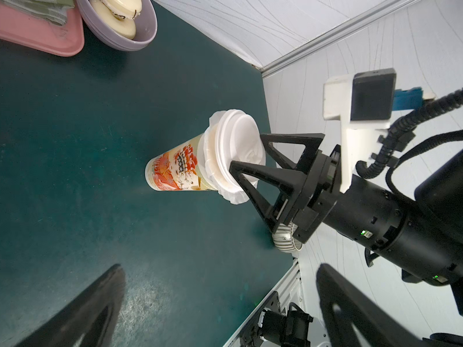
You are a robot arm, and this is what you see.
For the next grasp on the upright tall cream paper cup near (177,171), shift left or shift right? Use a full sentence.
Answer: Relative to the gripper, the upright tall cream paper cup near (177,171) is on the left.
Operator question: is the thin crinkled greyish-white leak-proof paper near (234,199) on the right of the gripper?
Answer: yep
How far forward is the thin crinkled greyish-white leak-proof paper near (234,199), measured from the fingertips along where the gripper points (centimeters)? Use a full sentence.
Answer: Projected onto the approach axis, the distance from the fingertips to the thin crinkled greyish-white leak-proof paper near (234,199) comes to 12.9 centimeters.
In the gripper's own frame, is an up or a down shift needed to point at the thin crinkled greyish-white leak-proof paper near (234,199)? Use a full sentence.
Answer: To aim directly at the thin crinkled greyish-white leak-proof paper near (234,199), the end effector must shift, in its own frame, down.
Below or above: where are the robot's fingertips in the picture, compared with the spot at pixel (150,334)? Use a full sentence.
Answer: The robot's fingertips appear above the spot at pixel (150,334) in the picture.
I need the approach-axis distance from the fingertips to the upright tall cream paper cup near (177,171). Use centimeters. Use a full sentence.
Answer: The approach depth from the fingertips to the upright tall cream paper cup near (177,171) is about 18.0 centimeters.
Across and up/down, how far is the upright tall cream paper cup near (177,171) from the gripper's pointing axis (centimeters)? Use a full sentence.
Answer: In gripper coordinates, pointing the fingers straight at the upright tall cream paper cup near (177,171) calls for a shift of 6.1 centimeters to the left and 3.8 centimeters down.
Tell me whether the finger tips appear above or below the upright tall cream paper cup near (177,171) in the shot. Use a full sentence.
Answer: In the shot, the finger tips are below the upright tall cream paper cup near (177,171).
